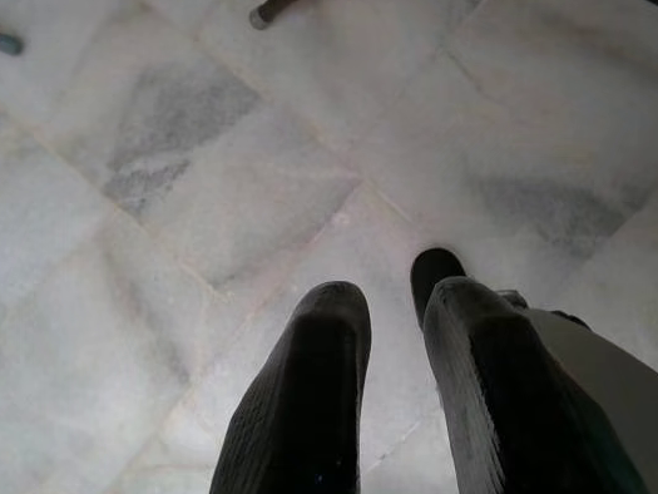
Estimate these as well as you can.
farther target (the spot at pixel <563, 285>, the marble floor at <179, 213>):
the marble floor at <179, 213>
the spot at pixel <152, 54> depth:
743 mm
the spot at pixel <134, 316> range from camera:
734 mm
distance camera to the spot at pixel <28, 408>:
766 mm
sensor-to-spot at pixel <78, 401> distance:
750 mm
depth to the spot at pixel <404, 413>:
653 mm
the spot at pixel <92, 227> distance from viewpoint:
753 mm
Euclidean distance the marble floor at <179, 213> to the spot at pixel <152, 54>:
230 mm
